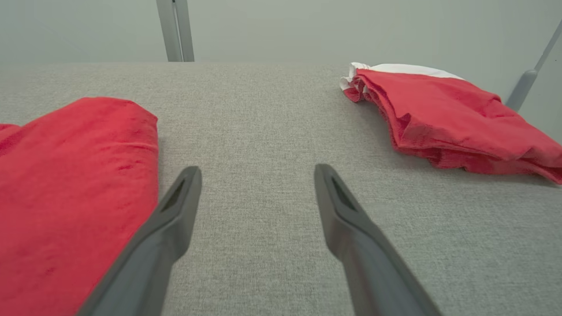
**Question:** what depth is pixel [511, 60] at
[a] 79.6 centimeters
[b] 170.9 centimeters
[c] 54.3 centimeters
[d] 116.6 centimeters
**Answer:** a

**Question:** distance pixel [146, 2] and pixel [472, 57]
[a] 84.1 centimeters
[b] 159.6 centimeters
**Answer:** a

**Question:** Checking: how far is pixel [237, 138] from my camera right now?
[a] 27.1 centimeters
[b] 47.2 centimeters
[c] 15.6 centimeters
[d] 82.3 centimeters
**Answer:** a

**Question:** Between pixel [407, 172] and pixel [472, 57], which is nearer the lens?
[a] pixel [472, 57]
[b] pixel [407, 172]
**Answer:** b

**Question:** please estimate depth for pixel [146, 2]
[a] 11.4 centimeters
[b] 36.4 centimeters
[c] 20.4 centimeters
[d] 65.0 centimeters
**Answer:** d

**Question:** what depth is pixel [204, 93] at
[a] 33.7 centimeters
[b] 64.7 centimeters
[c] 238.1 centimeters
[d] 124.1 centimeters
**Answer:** a

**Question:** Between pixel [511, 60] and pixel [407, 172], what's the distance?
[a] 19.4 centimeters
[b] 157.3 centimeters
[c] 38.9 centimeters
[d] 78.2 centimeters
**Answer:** d

